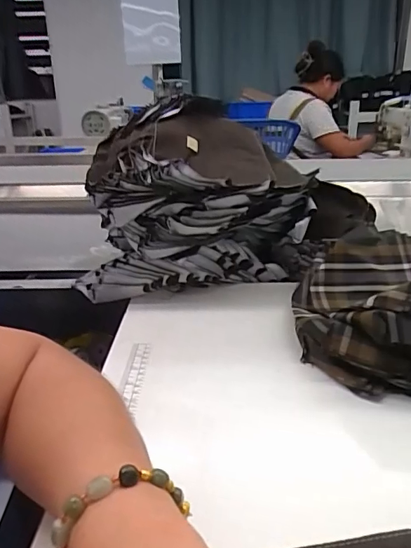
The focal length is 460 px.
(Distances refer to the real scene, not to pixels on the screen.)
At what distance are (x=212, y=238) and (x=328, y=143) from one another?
157.5 cm

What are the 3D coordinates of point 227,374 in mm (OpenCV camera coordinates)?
(22, 101, 456)

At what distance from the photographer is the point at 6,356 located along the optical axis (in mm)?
330

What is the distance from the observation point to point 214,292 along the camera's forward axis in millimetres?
626

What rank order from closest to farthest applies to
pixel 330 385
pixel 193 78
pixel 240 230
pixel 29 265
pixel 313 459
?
pixel 313 459, pixel 330 385, pixel 240 230, pixel 29 265, pixel 193 78

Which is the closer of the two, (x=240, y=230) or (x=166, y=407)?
(x=166, y=407)

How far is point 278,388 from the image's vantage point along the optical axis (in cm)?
43.5

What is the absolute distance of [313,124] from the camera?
7.160ft

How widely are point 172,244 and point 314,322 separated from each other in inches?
8.08

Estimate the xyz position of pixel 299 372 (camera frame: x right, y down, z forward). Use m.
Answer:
(0.094, 0.098, 0.454)

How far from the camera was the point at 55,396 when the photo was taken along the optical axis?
29.9 cm

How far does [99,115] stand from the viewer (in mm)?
1608

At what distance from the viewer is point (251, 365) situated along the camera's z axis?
0.470 m

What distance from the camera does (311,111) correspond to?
2.081m

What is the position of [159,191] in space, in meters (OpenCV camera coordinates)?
(-0.055, -0.098, 0.542)

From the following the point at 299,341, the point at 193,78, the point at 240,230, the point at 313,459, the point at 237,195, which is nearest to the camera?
the point at 313,459

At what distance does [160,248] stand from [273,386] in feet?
0.751

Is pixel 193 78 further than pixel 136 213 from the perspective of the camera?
Yes

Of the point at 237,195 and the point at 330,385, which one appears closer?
the point at 330,385

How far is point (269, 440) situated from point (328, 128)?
6.468 ft

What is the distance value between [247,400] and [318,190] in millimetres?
409

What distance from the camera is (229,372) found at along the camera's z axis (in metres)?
0.459
